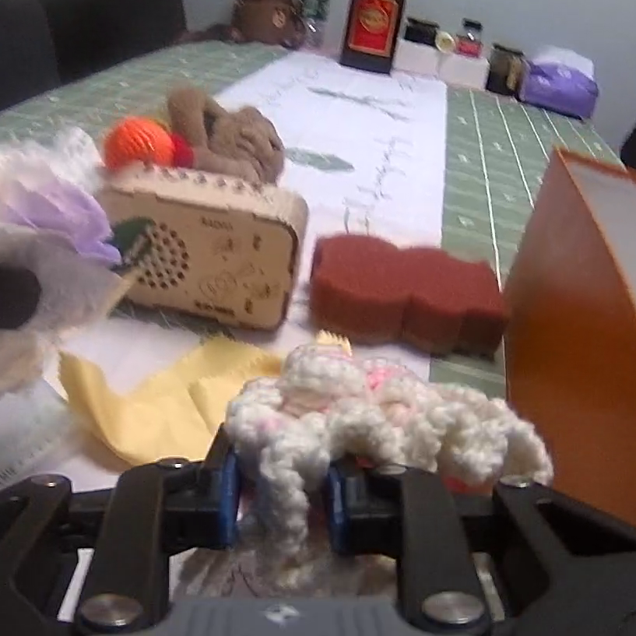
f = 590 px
<question>If the wooden radio shifted slightly left in the frame, would the horizontal distance between the wooden radio and the dark red sponge shrink? Format: JSON</question>
<answer>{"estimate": "no"}</answer>
<question>Drawing a vertical line through the dark red sponge, how many of the wooden radio and the dark red sponge lie strictly to its right in the picture: one or none? Format: JSON</question>
<answer>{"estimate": "none"}</answer>
<question>Would pulling the yellow cloth at (152, 402) to the left bring it closer to the centre of the photo? Format: JSON</question>
<answer>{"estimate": "no"}</answer>
